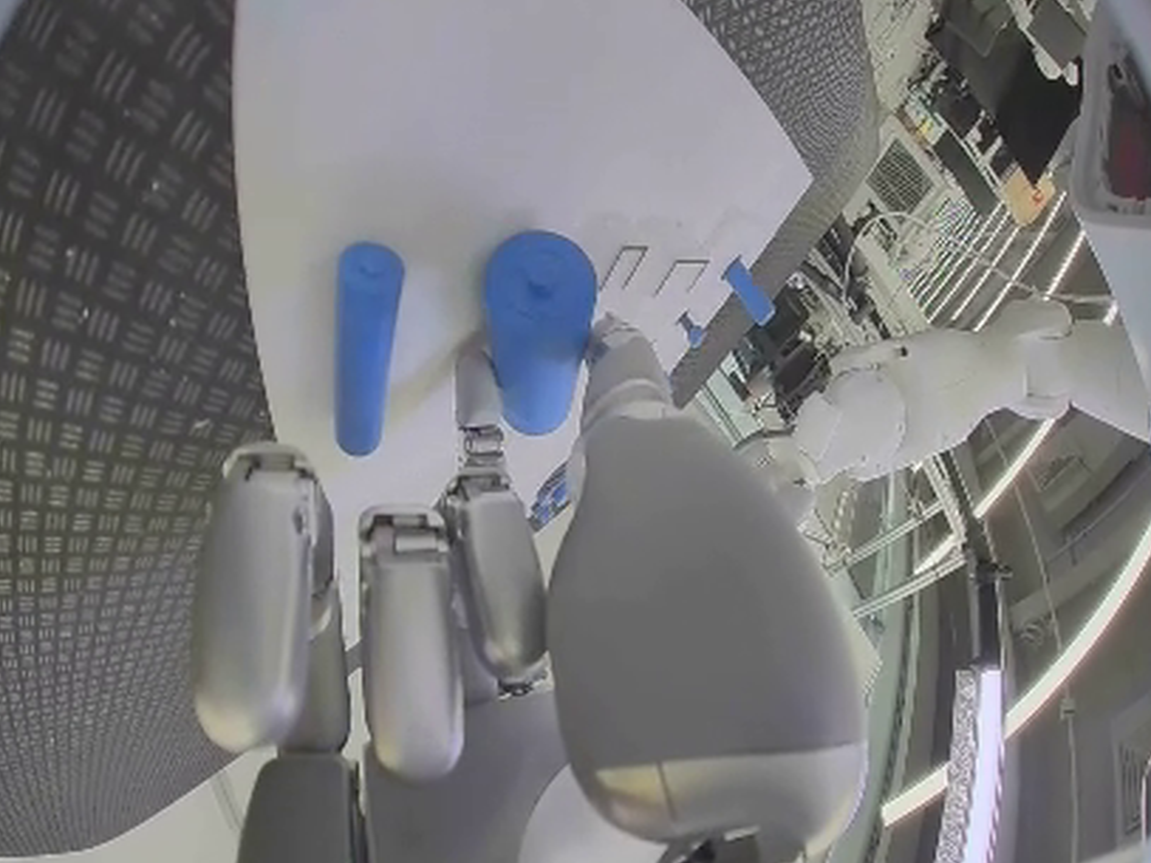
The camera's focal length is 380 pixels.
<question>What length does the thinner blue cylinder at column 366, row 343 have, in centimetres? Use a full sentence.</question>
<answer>In the real world, the longest dimension of the thinner blue cylinder at column 366, row 343 is about 5.0 centimetres.</answer>
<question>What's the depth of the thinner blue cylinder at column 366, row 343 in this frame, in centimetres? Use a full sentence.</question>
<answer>From the viewpoint of this photo, the thinner blue cylinder at column 366, row 343 is 7.6 centimetres away.</answer>
